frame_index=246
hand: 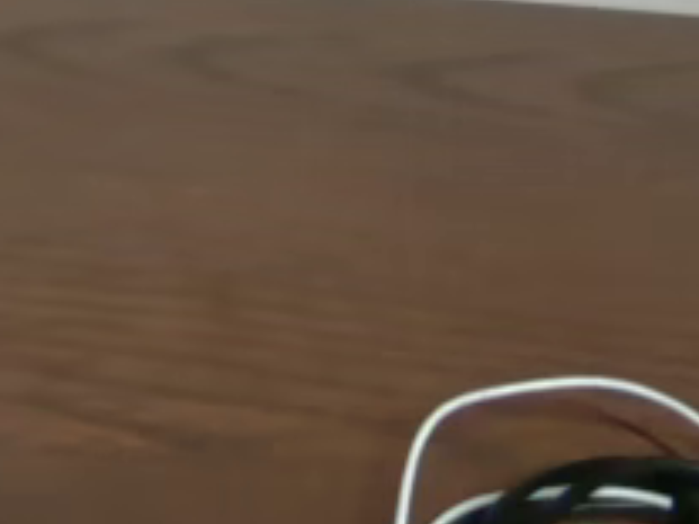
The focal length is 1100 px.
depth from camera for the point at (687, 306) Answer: 429 mm
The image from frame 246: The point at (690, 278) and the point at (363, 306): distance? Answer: 135 mm
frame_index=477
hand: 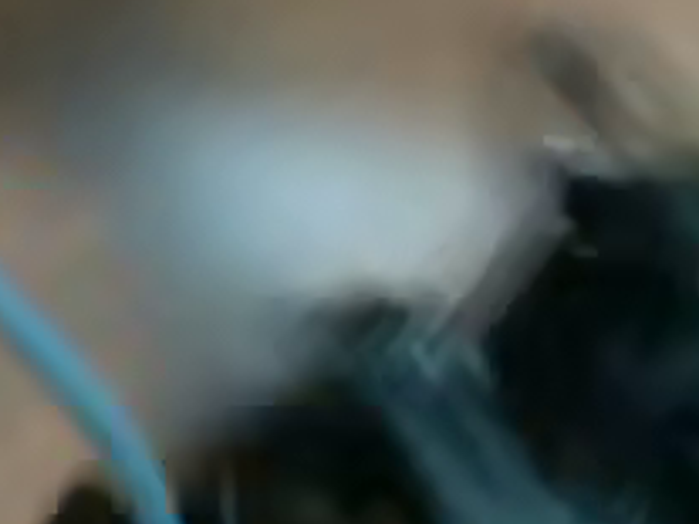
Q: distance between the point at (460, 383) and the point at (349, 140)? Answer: 266 mm
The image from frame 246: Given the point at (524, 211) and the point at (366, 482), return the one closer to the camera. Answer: the point at (366, 482)
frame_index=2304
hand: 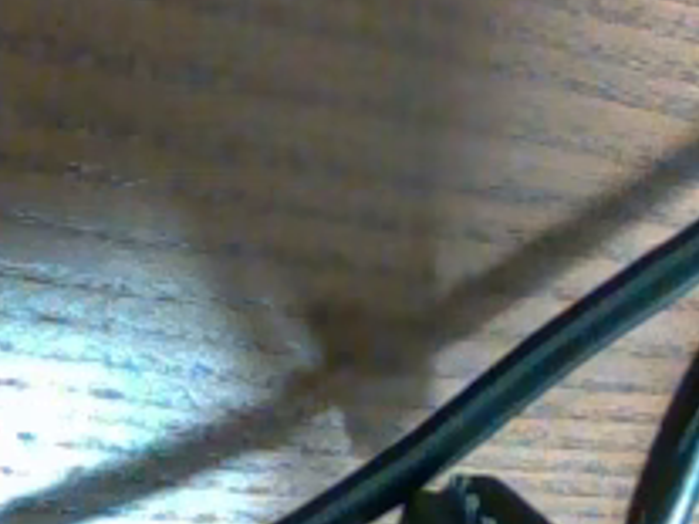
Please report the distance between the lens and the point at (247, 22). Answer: 86 mm
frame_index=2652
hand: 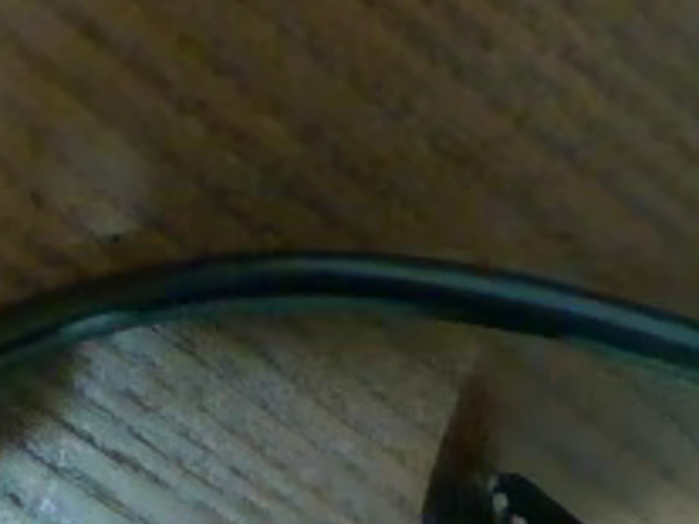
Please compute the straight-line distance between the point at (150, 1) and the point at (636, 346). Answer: 50 mm
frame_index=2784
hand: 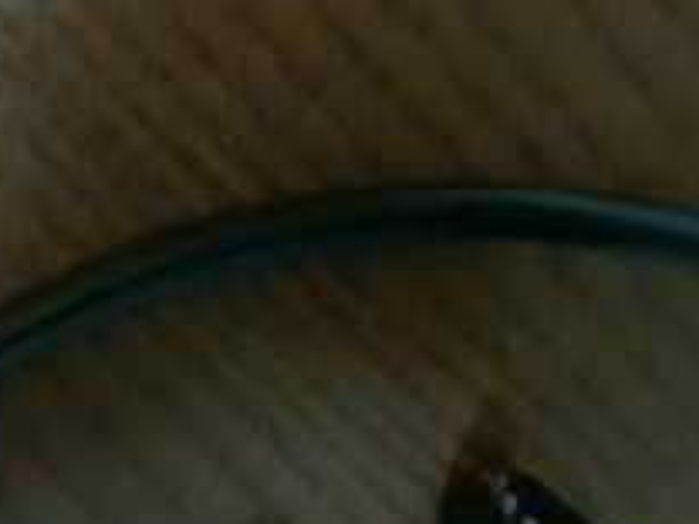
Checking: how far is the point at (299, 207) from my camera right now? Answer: 88 mm
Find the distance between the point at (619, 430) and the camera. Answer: 100 mm
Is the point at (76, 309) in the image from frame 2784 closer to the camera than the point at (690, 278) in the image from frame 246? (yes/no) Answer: yes
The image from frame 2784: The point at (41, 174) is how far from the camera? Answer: 85 mm
